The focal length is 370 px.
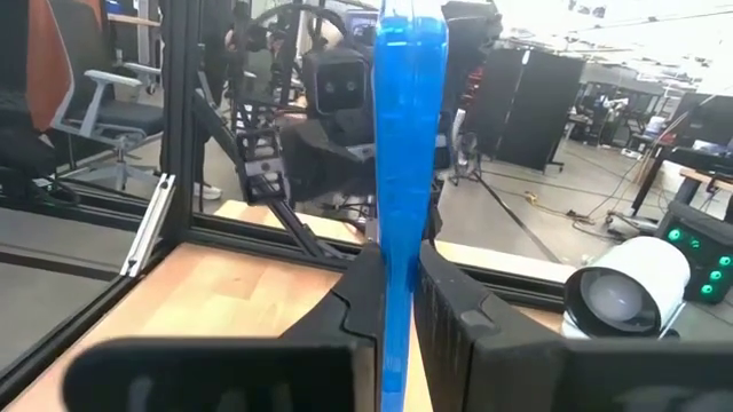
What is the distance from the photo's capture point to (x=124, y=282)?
456mm

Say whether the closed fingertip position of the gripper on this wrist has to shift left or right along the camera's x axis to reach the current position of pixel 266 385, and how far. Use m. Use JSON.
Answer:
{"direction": "left", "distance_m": 0.020}

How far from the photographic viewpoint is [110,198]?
593 millimetres

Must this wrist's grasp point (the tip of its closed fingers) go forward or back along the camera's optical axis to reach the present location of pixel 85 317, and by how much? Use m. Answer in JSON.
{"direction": "forward", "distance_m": 0.283}

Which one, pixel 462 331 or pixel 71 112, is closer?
pixel 462 331

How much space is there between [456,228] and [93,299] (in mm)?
3148

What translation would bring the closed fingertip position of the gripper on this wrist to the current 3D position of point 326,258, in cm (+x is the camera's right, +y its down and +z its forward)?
(-7.6, 6.6, 49.8)

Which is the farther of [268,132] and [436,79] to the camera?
[268,132]

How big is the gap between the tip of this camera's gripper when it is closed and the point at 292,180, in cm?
19.1

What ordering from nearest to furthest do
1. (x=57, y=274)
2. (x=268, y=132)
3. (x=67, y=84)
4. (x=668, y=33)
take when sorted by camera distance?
(x=268, y=132), (x=57, y=274), (x=67, y=84), (x=668, y=33)

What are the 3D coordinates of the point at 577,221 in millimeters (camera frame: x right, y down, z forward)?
(2467, 174, 4305)

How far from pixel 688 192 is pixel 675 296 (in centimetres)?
411.4

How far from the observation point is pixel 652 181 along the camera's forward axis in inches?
170.79

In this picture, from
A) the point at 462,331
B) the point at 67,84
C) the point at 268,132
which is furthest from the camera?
the point at 67,84

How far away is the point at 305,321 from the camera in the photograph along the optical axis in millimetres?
63

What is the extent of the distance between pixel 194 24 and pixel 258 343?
55.9 centimetres

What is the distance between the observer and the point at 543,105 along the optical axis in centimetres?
499.1

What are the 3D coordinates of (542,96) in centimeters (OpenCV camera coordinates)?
(236.2, -148.0, 495.8)

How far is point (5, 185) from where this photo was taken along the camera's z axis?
1.762 ft

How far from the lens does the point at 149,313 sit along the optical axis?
427 mm

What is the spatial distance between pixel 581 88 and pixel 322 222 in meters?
5.241

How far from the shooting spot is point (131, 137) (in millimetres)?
2130

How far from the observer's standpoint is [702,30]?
416.0cm

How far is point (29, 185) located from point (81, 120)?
1913 millimetres

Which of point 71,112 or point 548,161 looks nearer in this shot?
point 71,112

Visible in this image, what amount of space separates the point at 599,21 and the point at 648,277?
532.9 cm

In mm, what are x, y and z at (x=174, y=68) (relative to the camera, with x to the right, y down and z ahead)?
(-258, -186, 493)
